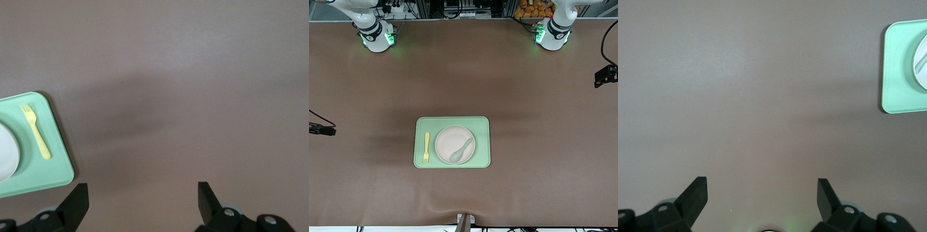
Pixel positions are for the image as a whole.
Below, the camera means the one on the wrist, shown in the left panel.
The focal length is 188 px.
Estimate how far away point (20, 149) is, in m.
0.50
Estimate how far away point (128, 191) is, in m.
0.54
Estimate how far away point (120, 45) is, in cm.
43.2
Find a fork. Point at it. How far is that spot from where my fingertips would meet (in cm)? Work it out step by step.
Where the fingertips would meet: at (143, 184), depth ≈ 16.4 cm
Fork: at (36, 130), depth ≈ 48.4 cm
Forward = object depth - fingertip depth = 48.4 - 16.4 = 32.0 cm
Right of the fingertips ≈ -30.1 cm
Down from the fingertips ≈ -2.3 cm
Straight-line distance = sqrt(forward^2 + right^2 + down^2) = sqrt(32.0^2 + (-30.1)^2 + (-2.3)^2) = 44.0 cm
